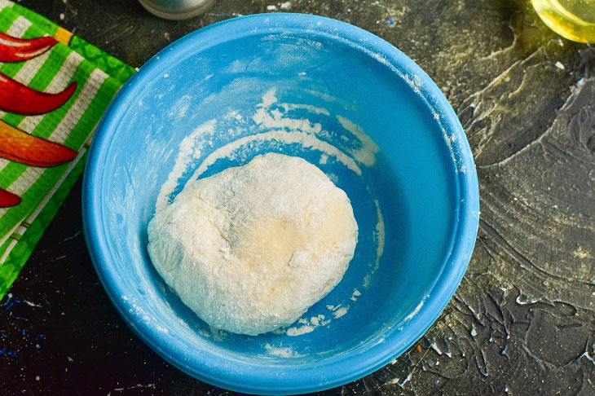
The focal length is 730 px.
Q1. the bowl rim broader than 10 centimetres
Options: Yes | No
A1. Yes

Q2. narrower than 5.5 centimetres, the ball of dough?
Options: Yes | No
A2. No

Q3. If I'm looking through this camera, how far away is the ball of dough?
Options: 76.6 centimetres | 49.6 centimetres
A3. 49.6 centimetres

